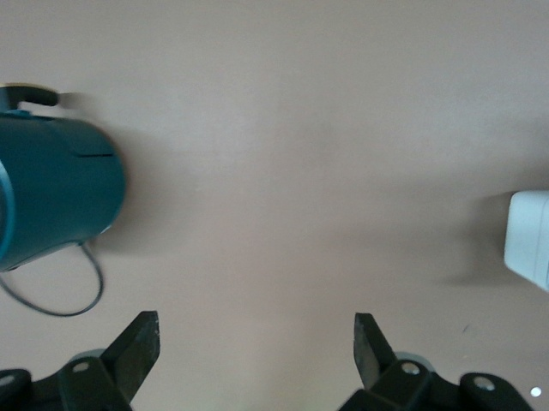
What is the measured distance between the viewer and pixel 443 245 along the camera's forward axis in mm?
601

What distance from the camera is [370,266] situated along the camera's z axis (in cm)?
61.7

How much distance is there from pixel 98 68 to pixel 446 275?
2.415ft

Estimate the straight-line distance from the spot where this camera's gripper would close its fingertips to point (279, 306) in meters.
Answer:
0.496

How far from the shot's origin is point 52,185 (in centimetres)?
44.0

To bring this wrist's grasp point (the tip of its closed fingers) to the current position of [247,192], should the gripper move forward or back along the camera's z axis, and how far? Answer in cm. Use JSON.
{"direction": "forward", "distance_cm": 44.6}

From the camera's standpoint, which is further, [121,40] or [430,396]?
[121,40]

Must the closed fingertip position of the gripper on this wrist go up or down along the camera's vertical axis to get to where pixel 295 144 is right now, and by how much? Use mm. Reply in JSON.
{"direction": "up", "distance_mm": 177}

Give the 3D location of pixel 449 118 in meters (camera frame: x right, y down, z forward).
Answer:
(0.296, -0.155, 0.565)

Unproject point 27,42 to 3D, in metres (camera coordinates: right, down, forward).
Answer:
(-0.447, -0.299, 0.592)

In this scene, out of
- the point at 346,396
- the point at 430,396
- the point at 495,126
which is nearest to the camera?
the point at 430,396

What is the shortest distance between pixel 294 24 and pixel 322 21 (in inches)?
1.87

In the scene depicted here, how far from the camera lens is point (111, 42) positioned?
0.582m

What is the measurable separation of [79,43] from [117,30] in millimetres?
75

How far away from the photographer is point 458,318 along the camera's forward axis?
0.622 metres

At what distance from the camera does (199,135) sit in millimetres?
599

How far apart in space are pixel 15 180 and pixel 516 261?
0.738 metres

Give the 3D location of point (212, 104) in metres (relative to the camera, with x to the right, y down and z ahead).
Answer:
(-0.115, -0.185, 0.589)

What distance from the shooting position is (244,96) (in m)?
0.583

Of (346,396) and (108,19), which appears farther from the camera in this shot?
(346,396)

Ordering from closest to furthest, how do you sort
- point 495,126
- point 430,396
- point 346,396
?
point 430,396 < point 495,126 < point 346,396

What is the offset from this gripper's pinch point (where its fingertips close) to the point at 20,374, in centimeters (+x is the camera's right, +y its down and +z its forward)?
(-6.8, -1.2, -6.4)

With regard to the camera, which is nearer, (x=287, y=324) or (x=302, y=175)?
(x=302, y=175)

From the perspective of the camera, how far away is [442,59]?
1.806 ft

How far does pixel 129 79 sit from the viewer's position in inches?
23.26

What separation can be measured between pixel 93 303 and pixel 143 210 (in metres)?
0.226

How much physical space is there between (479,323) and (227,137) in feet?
1.911
